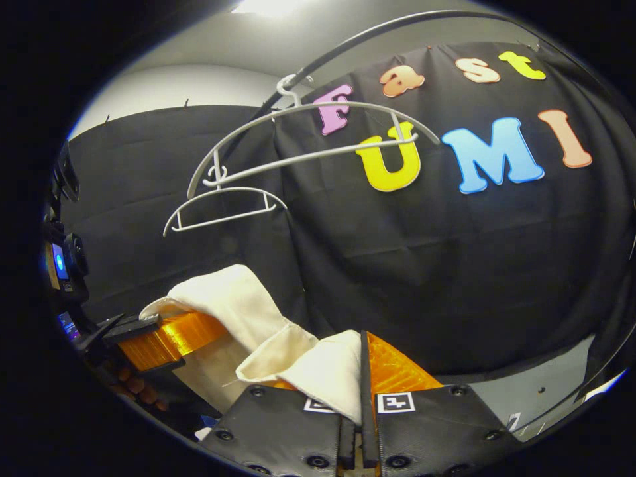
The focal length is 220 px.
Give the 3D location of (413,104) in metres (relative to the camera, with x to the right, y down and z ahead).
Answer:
(0.375, -0.674, 0.671)

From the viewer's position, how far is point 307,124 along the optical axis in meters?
1.086

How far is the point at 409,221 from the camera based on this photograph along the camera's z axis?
76.1cm

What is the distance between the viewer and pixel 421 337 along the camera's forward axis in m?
0.785

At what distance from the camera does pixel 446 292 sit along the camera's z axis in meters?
0.688

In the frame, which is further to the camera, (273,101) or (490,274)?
(490,274)

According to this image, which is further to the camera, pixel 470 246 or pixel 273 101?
pixel 470 246

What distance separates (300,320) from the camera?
1.156 metres

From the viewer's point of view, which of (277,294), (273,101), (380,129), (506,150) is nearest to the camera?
(273,101)

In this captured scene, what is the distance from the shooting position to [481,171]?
0.544 metres

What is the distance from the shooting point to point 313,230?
1100 millimetres

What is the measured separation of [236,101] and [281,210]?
1568 mm

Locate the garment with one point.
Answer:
(310, 361)

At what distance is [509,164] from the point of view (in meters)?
0.461

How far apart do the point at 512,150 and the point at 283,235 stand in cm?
117.9

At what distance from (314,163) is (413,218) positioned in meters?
0.617

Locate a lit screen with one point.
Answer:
[60, 262]

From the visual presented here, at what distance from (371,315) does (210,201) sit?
1012 millimetres

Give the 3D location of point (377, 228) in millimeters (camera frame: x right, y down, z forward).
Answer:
(247, -46, 857)
